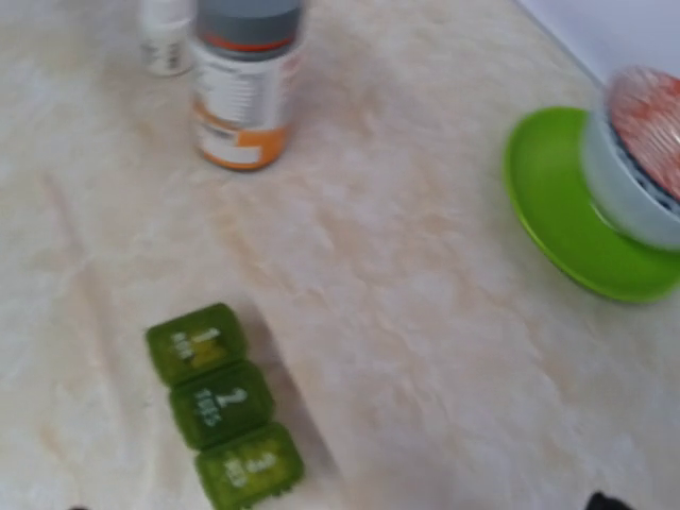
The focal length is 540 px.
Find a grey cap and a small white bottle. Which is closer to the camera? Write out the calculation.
Grey cap: pixel (239, 21), depth ≈ 21.2 cm
Small white bottle: pixel (166, 20), depth ≈ 29.3 cm
Depths: 21.2 < 29.3
Closer: grey cap
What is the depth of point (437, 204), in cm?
32.1
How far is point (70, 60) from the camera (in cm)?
32.3
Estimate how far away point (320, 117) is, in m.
0.336
